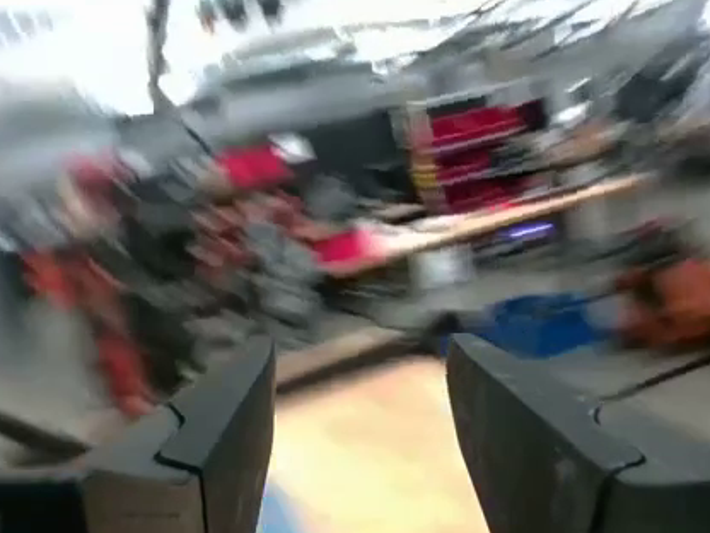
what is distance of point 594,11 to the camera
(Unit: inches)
I'd say 198.9 in.
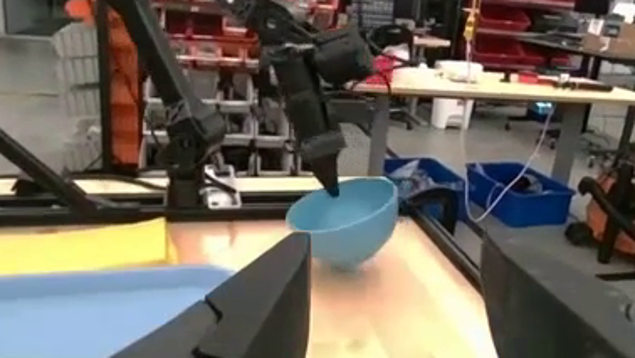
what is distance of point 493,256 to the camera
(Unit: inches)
I'd say 3.9 in.
